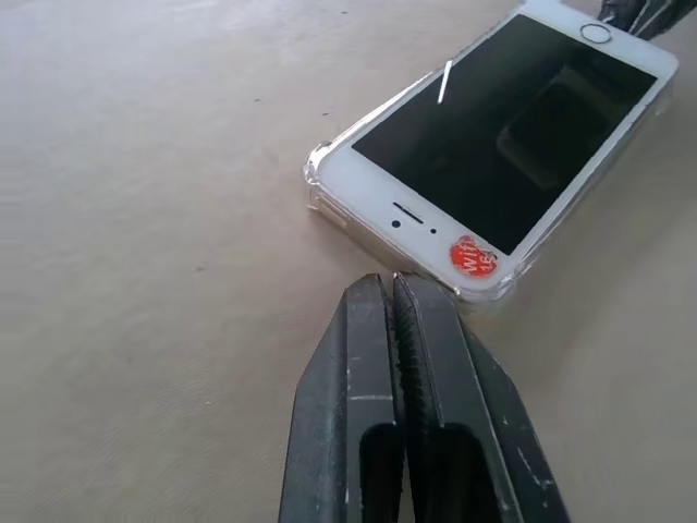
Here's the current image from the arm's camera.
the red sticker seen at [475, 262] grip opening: 1 centimetre
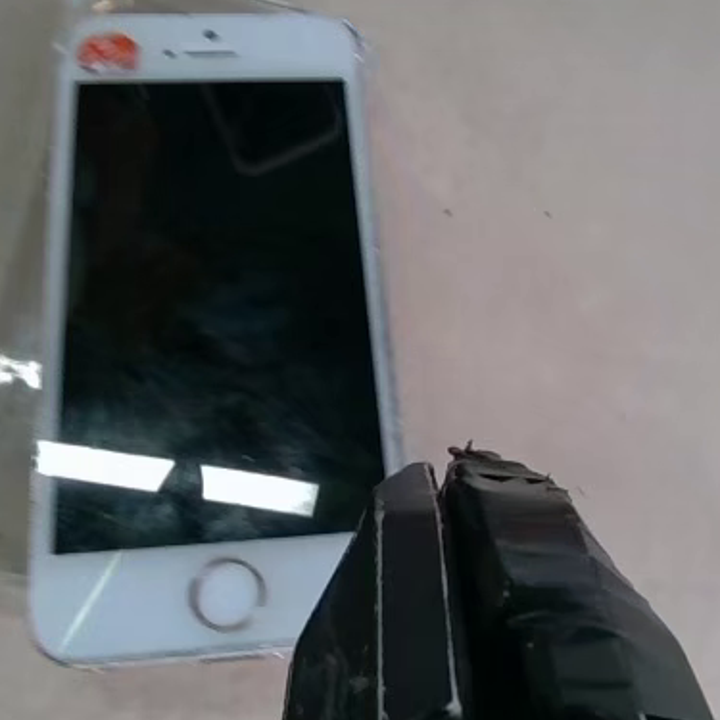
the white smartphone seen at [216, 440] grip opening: 6 centimetres
